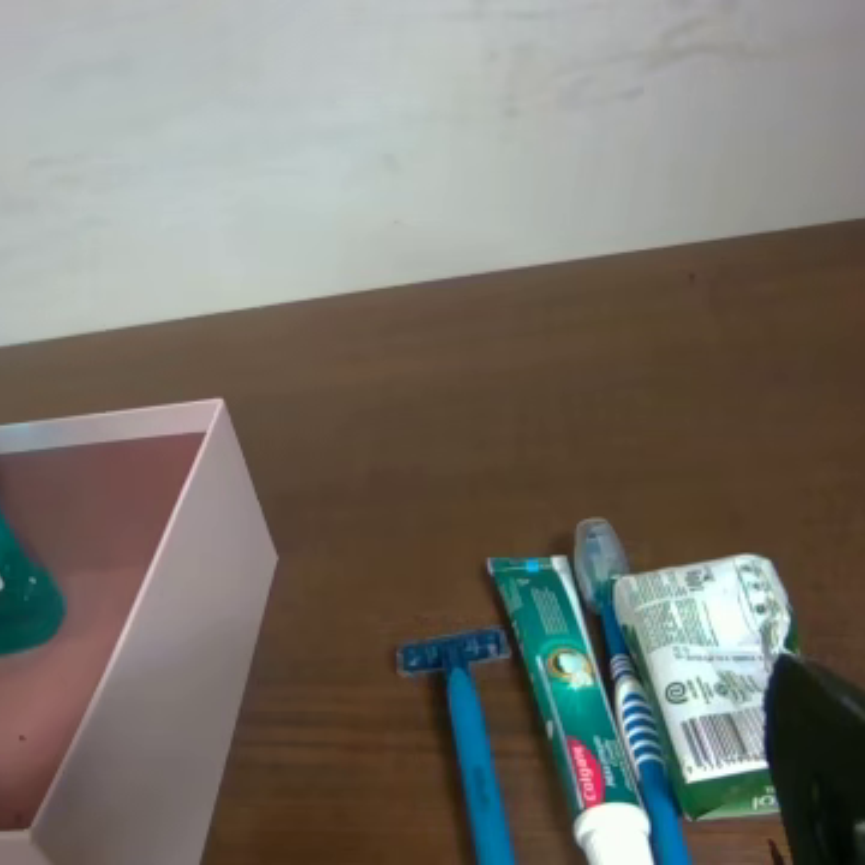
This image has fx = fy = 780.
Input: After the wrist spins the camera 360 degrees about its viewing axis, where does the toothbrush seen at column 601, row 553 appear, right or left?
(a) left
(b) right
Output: b
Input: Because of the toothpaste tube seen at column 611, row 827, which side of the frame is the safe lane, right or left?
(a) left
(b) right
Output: a
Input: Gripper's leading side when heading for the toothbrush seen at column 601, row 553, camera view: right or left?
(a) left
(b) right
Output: b
